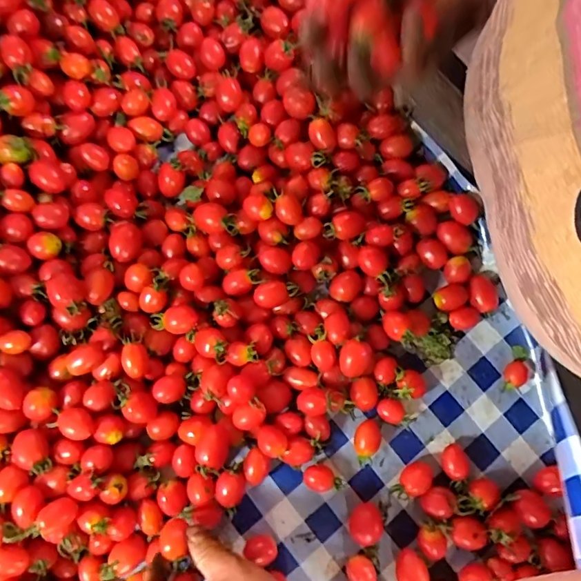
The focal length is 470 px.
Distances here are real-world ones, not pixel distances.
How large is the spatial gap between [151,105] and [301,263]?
210 mm

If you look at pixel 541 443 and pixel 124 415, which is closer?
pixel 124 415

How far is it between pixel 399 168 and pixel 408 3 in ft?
0.532

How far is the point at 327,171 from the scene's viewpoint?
1.425 feet

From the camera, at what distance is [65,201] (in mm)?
428

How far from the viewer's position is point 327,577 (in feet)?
1.294

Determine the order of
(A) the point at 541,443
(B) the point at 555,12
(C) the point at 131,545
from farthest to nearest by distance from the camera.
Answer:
(A) the point at 541,443
(C) the point at 131,545
(B) the point at 555,12

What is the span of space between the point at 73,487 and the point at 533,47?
415mm

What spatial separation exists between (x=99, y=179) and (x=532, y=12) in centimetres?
36.3

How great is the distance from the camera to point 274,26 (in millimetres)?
455

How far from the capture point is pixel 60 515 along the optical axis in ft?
1.155

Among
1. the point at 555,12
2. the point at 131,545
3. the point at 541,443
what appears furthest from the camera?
the point at 541,443

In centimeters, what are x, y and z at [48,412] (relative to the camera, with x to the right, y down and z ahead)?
(-19.4, 9.8, 37.8)

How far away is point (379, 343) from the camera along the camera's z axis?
0.422m

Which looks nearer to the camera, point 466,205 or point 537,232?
point 537,232

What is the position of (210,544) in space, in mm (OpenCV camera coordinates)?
(-59, 186, 343)

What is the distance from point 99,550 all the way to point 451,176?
1.490 ft

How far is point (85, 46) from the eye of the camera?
43.1cm

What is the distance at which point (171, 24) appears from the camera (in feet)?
1.501

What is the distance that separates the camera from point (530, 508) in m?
0.398

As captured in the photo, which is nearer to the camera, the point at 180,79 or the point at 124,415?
the point at 124,415

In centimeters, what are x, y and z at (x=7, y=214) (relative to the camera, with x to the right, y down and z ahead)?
(-24.0, -6.5, 39.8)

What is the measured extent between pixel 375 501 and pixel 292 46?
0.416 m
